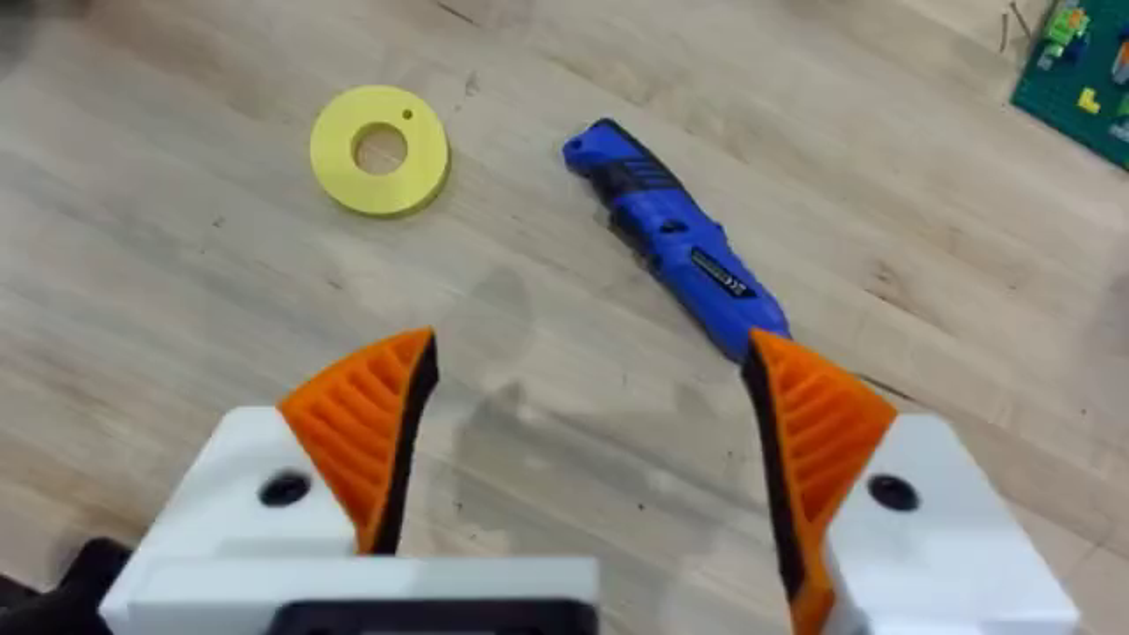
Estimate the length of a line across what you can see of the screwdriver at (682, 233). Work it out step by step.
Real size ≈ 5.1 cm
Endpoints: (648, 264), (706, 213)
Apparent size = sqrt((706 - 648)^2 + (264 - 213)^2) = 77 px
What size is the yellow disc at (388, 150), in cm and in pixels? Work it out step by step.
Real size ≈ 8.9 cm
Endpoints: (311, 150), (448, 150)
Apparent size = 448 - 311 = 137 px
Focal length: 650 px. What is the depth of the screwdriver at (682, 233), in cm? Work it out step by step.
Distance = focal length * real size / apparent size = 650 * 5.1 / 77 = 43.1 cm
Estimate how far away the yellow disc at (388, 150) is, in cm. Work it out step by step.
Distance = focal length * real size / apparent size = 650 * 8.9 / 137 = 42.2 cm
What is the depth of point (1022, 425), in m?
0.479
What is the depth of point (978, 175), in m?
0.501
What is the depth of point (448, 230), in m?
0.445
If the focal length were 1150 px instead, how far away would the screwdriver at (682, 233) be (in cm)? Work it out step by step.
Distance = focal length * real size / apparent size = 1150 * 5.1 / 77 = 76.2 cm
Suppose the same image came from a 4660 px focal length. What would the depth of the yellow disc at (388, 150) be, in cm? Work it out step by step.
Distance = focal length * real size / apparent size = 4660 * 8.9 / 137 = 302.7 cm
